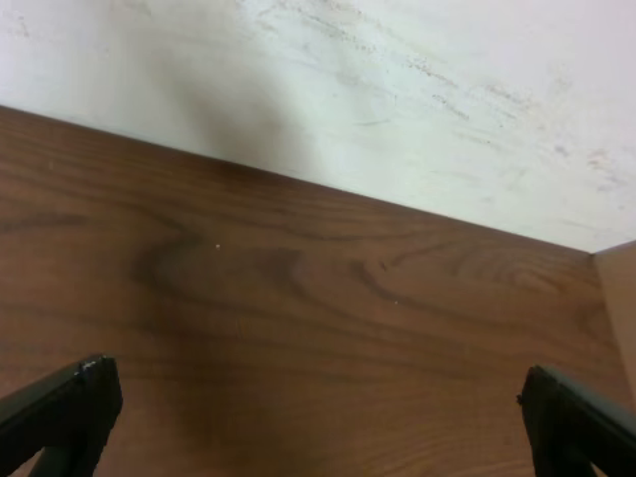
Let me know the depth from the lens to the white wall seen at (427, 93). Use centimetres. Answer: About 27.4 centimetres.
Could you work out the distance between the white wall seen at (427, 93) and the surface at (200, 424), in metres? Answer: About 0.251 metres.
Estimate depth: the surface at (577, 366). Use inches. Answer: About 18.6 inches.
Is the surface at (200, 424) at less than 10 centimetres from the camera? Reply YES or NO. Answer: NO.
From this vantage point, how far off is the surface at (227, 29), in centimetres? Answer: About 22.2 centimetres.
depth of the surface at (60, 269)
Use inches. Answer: About 10.0 inches.
